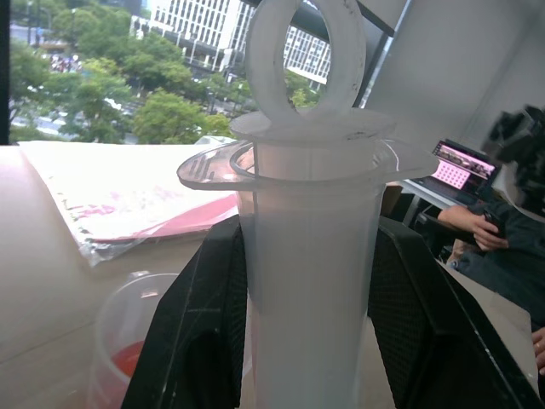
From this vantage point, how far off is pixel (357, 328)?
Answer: 9.1 cm or so.
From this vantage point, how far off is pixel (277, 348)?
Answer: 9.1 cm or so.
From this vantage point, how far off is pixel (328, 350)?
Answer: 9.0 cm or so.
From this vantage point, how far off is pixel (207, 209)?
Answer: 47.7 cm or so.
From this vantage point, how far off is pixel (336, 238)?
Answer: 7.7 cm or so.
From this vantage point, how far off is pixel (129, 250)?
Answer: 37.3 cm or so.
